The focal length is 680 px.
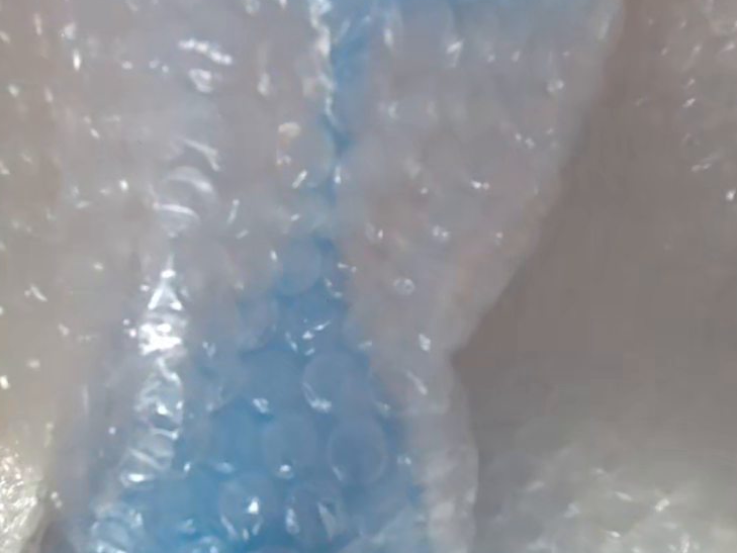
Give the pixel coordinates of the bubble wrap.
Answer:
(210, 324)

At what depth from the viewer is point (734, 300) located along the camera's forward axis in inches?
5.77

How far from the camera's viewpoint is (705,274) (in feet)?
0.489

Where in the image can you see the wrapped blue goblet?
(355, 51)

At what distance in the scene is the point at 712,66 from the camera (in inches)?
5.82

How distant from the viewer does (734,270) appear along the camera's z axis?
0.147m

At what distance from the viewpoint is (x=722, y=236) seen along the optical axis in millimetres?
147

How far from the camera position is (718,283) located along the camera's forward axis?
148 mm
